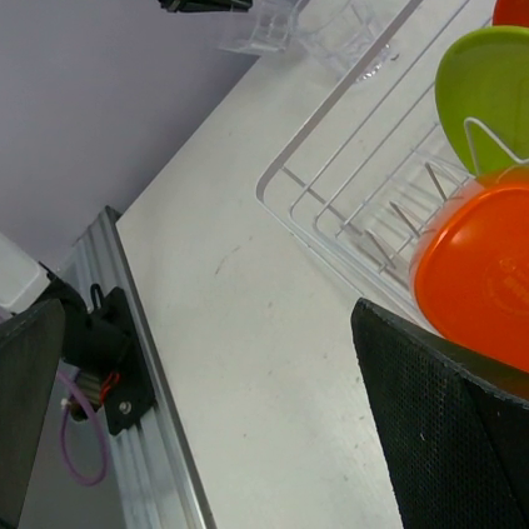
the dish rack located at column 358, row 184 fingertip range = 0.366 metres
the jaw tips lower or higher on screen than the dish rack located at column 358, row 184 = Lower
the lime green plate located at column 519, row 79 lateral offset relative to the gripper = Right 0.179 metres
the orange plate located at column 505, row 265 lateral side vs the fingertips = Right
